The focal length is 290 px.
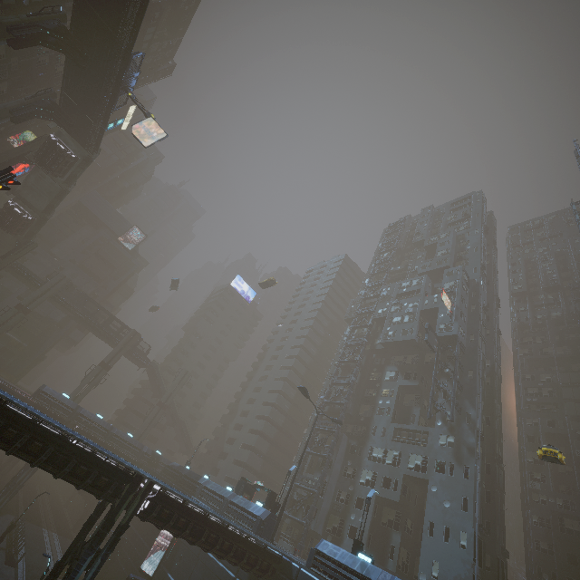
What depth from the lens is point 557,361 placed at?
184 feet

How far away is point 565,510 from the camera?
4125cm

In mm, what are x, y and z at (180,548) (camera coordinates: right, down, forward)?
(-11226, 26598, 29812)

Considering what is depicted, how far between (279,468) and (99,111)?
65.7 m

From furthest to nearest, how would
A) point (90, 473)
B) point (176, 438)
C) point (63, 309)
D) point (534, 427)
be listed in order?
point (176, 438)
point (63, 309)
point (534, 427)
point (90, 473)

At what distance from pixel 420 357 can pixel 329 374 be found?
57.4 feet

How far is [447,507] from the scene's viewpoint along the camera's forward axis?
97.4ft

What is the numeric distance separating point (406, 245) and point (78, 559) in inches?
2871

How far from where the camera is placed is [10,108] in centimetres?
3231

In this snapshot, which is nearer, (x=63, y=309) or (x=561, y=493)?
(x=561, y=493)

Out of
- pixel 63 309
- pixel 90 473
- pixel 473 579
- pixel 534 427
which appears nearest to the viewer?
pixel 90 473

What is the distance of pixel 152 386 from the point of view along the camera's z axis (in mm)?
65625

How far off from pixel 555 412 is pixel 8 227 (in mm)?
95569

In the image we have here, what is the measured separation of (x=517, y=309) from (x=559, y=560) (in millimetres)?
46334

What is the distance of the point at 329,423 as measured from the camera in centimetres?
4428

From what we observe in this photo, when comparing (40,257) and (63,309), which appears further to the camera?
(40,257)

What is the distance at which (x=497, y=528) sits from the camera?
3133cm

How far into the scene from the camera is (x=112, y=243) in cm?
7494

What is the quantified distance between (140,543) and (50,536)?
17.0m

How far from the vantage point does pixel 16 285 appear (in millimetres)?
62844

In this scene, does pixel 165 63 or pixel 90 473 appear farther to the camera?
pixel 165 63

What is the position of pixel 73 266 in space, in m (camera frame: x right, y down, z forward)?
(-48.63, -5.20, 65.25)

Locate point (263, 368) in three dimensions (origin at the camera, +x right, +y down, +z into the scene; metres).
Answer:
(-6.74, 19.77, 73.12)
